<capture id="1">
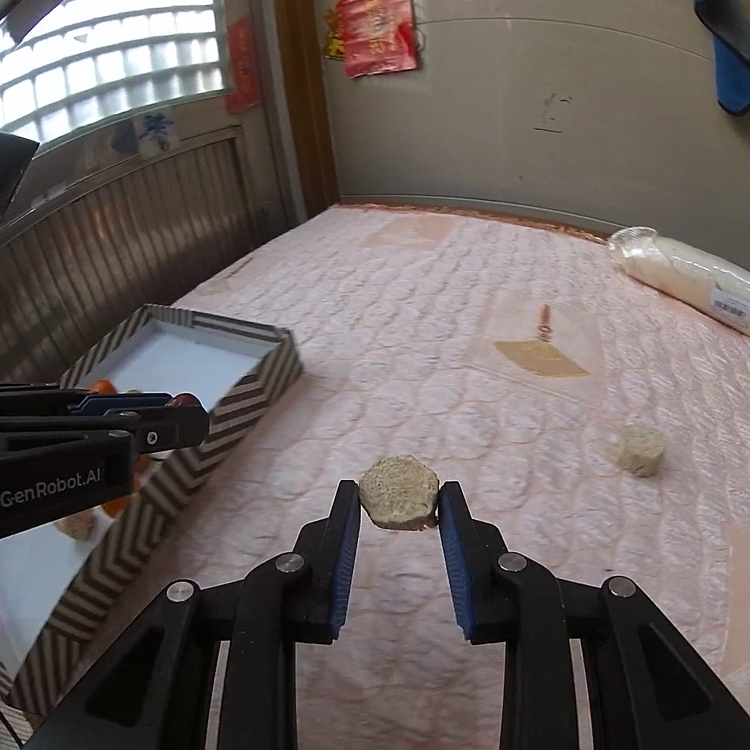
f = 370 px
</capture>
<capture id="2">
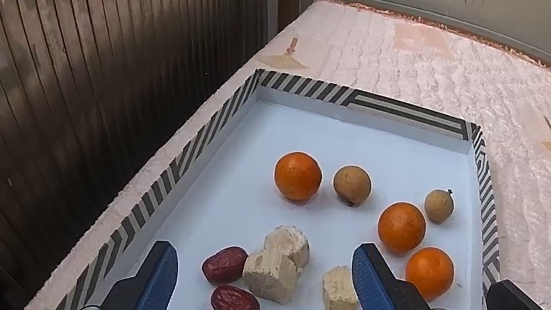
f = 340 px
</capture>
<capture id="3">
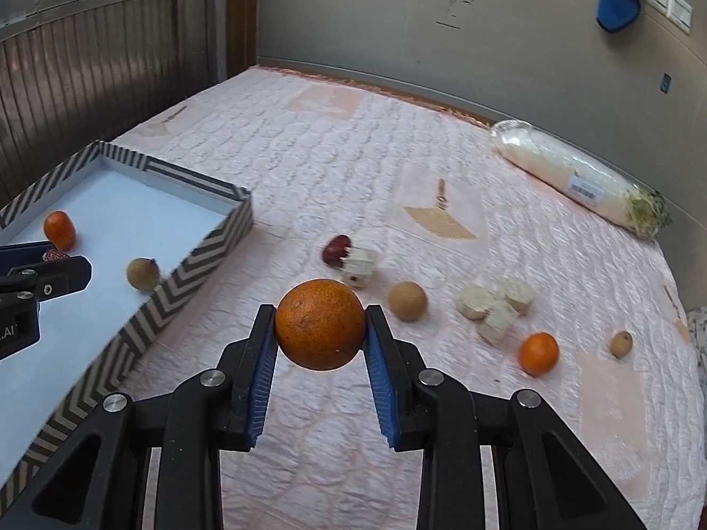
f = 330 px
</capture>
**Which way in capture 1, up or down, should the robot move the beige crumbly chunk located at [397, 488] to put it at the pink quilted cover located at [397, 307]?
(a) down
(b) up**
b

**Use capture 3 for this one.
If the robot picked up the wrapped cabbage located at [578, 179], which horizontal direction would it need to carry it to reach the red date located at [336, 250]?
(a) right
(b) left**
b

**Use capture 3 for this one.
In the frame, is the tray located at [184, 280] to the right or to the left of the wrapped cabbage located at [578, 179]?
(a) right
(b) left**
b

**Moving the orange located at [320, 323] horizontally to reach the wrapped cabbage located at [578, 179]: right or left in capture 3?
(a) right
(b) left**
a

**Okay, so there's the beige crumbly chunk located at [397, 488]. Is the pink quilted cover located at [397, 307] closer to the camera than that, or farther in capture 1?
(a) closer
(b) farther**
b

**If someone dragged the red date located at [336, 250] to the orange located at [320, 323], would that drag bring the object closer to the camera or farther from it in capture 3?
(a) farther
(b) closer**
b

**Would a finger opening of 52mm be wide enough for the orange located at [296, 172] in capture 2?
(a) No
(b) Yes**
b

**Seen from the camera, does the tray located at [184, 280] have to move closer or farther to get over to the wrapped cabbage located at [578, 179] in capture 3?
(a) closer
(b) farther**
b

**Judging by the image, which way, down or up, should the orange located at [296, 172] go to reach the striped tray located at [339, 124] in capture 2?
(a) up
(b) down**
a

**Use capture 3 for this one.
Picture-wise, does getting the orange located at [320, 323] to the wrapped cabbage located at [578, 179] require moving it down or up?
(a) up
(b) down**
a

